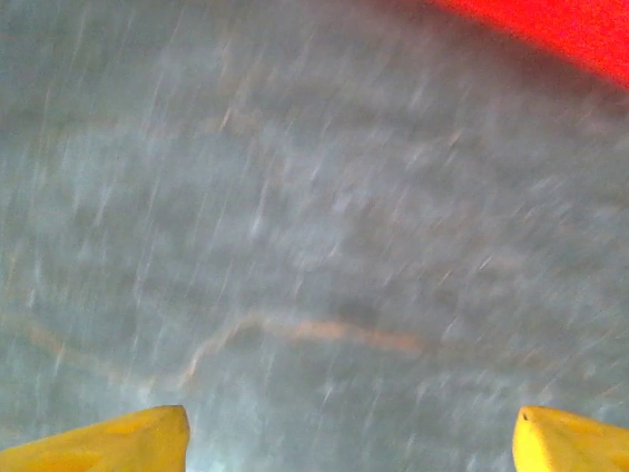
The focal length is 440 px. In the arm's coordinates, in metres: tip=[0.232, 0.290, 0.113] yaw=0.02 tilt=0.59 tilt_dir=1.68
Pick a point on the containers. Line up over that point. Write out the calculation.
Containers: at (597, 31)
Going straight down, the gripper lands at: (365, 374)
Offset right in the picture ≈ 0.091 m
Offset up in the picture ≈ 0.131 m
Picture right, in the arm's axes = (cos(yaw), sin(yaw)) = (cos(0.02), sin(0.02)) = (1.000, 0.020)
Picture up, in the arm's axes = (-sin(yaw), cos(yaw)) = (-0.020, 1.000)
Move = offset right · picture right + offset up · picture up = 0.091 · (1.000, 0.020) + 0.131 · (-0.020, 1.000) = (0.088, 0.133) m
Goal = tip + move = (0.232, 0.290) + (0.088, 0.133) = (0.320, 0.423) m
Distance to move = √(0.088² + 0.133²) = 0.159 m
Lined up already (within 0.02 m)? 0.159 ≥ 0.02, so no
